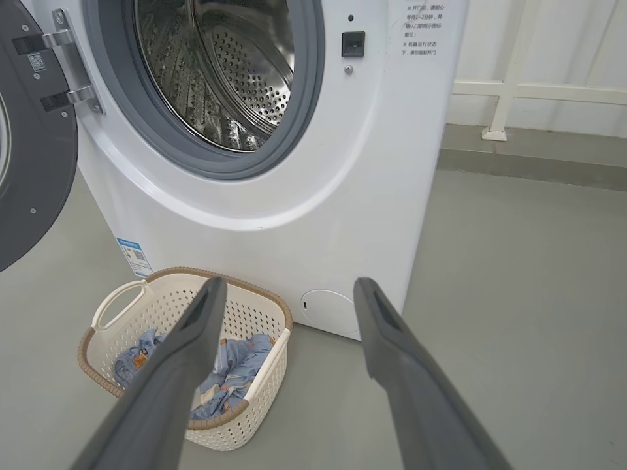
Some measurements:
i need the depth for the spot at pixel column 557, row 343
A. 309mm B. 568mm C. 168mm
B.
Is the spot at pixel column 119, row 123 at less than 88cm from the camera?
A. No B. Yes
B.
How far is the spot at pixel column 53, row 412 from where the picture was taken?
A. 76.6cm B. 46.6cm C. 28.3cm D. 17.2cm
B.
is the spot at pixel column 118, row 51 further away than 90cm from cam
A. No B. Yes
A.
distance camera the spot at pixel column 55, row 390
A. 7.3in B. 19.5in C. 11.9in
B.
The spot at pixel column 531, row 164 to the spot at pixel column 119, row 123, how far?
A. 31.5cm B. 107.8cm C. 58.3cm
B.
